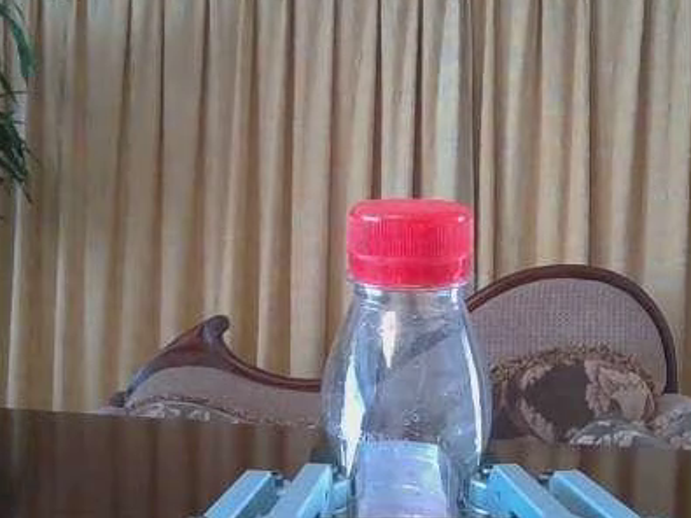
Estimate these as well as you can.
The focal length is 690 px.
Estimate the distance from the camera to the point at 686,105. Use centimeters. Number only.
=> 247
Need depth of the point at 523,126 from the camera. Use centimeters. Number only.
=> 261
How far back from the lens is the point at 660,118? Use centimeters. Number only.
=> 251
From where this photo was taken, how far away is the point at 511,25? Use centimeters. Number only.
=> 261
Tell me the distance between the camera and the point at 172,280. Use centimeters. Number only.
=> 280
depth of the point at 473,151
Use centimeters. Number only.
=> 262
Tell me the distance between the camera and the point at 529,105. Use centimeters. Number only.
=> 262
Find the real distance, not the image one, between the point at 511,25 and the point at 172,280. Use centimeters. Number only.
=> 165
